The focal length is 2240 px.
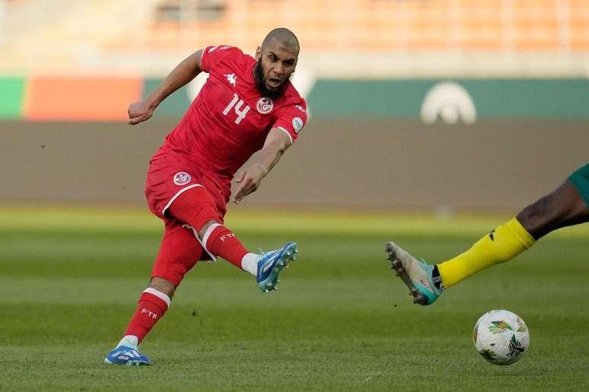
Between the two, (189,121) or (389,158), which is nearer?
(189,121)

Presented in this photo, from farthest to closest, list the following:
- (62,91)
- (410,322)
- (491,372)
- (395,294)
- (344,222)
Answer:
(62,91), (344,222), (395,294), (410,322), (491,372)

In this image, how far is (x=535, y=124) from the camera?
142ft

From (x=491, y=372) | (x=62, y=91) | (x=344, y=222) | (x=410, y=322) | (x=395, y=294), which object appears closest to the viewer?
(x=491, y=372)

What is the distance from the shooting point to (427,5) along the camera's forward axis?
55656 mm

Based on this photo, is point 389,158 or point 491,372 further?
point 389,158

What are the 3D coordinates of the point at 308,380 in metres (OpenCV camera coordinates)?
(0.08, 1.01, 12.23)

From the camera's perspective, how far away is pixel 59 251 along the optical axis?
2997 centimetres

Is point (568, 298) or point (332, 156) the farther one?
point (332, 156)

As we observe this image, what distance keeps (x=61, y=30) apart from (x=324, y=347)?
148 feet

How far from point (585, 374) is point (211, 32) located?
44360 millimetres

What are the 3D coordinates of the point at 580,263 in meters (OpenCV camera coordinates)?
(3.63, 0.86, 28.44)

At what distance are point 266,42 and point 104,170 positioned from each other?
104 feet

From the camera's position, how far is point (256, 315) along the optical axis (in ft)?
63.8

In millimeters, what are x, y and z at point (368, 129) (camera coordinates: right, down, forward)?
(1473, -1322, 44406)

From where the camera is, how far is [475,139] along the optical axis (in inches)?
1714

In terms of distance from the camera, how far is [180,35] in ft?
187

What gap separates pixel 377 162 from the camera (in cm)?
4409

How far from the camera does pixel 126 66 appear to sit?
5528 centimetres

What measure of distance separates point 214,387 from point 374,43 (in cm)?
4376

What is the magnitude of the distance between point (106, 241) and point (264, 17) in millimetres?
25226

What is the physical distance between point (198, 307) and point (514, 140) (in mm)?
23293

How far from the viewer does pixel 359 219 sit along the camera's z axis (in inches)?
1690
